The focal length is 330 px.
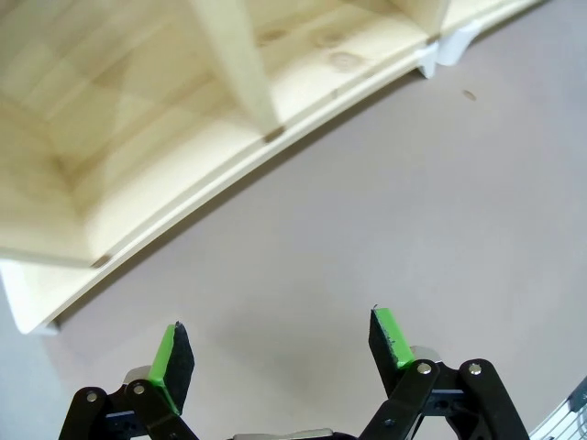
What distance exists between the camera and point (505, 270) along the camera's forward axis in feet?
0.933

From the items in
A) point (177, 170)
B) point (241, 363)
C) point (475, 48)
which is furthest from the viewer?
point (475, 48)

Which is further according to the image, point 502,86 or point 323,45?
point 502,86

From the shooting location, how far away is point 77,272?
10.73 inches

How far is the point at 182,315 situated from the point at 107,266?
90 mm

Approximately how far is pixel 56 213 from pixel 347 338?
0.283 m

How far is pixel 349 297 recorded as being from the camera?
0.298 m

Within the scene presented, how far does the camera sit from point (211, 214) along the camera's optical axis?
1.056 ft

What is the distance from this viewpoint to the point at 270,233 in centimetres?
31.4

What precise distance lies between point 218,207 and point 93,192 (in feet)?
0.406

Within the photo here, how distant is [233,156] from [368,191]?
0.132 metres

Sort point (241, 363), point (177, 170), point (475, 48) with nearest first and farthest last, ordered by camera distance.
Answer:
point (177, 170) → point (241, 363) → point (475, 48)

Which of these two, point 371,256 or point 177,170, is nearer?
point 177,170

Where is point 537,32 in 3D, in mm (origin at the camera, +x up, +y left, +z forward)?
(273, -347, 319)

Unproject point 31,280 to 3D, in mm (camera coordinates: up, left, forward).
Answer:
(-61, 286, 280)

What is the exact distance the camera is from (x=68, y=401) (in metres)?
0.310

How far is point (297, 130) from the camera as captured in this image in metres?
0.270

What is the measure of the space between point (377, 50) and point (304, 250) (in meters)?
0.194

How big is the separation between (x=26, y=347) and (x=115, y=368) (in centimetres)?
16.8

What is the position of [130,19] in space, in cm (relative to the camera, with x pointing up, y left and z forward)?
(20.1, 15.9, 25.4)

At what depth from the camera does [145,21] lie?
26.7 cm

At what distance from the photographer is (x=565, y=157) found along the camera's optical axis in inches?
11.52

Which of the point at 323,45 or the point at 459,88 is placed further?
the point at 459,88
